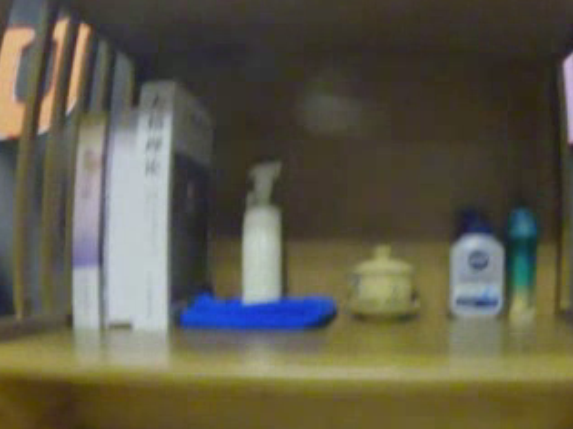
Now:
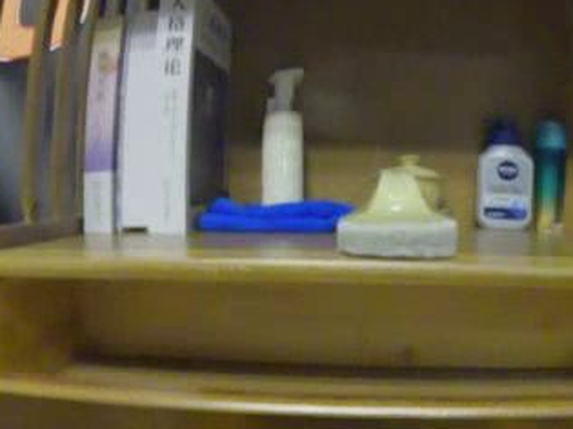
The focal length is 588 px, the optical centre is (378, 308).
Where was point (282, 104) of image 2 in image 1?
[261, 199]
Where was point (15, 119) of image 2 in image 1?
[8, 199]
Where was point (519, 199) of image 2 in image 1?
[490, 287]
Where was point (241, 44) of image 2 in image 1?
[220, 135]
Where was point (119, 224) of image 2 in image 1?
[105, 319]
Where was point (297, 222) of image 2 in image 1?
[275, 319]
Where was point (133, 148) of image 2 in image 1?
[117, 245]
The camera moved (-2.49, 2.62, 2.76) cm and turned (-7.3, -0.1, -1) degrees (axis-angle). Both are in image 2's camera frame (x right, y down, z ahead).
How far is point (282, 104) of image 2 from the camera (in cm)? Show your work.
Match in image 1: (261, 199)
Lens distortion: too large to triangulate
Estimated depth ≈ 60.1 cm
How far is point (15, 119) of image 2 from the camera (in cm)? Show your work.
Match in image 1: (8, 199)
Lens distortion: too large to triangulate
Estimated depth ≈ 91.2 cm
